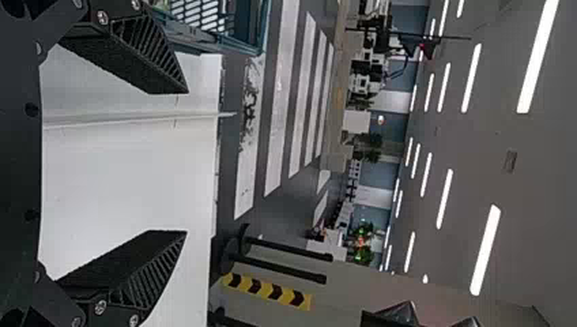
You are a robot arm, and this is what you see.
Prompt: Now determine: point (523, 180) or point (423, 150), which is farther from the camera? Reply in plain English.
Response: point (423, 150)

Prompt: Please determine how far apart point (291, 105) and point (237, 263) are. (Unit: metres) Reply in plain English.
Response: About 2.05 m apart.

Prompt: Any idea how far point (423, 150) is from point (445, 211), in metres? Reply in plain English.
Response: Looks like 3.76 m.

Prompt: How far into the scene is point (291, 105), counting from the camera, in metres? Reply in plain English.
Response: About 3.81 m from the camera.

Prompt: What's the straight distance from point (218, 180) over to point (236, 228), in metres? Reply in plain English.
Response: 0.67 m or so.

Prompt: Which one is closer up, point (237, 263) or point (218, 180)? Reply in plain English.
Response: Point (218, 180).

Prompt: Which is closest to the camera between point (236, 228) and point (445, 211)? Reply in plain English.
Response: I'd say point (236, 228).

